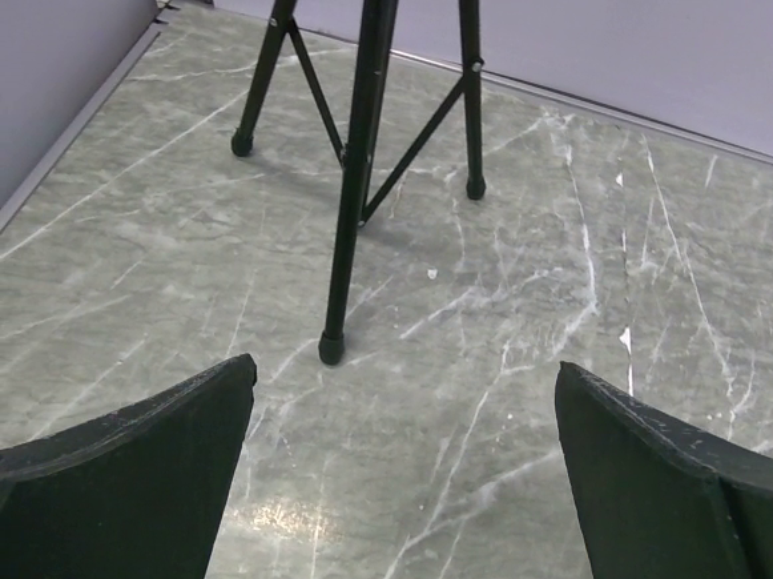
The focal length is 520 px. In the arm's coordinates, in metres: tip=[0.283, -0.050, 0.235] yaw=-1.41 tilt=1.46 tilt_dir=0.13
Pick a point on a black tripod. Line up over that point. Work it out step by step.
Black tripod: pixel (468, 85)
Where the gripper would land: (338, 520)
Gap right in the picture ≈ 0.052 m
Gap up in the picture ≈ 0.260 m
Picture right, in the arm's axes = (cos(yaw), sin(yaw)) = (cos(-1.41), sin(-1.41)) = (0.160, -0.987)
Picture up, in the arm's axes = (-sin(yaw), cos(yaw)) = (0.987, 0.160)
Move = gap right × picture right + gap up × picture up = 0.052 × (0.160, -0.987) + 0.260 × (0.987, 0.160) = (0.265, -0.010) m
Goal = tip + move = (0.283, -0.050) + (0.265, -0.010) = (0.548, -0.060) m
Length of the move = √(0.265² + (-0.010)²) = 0.265 m
Lined up already (within 0.02 m)? 0.265 ≥ 0.02, so no
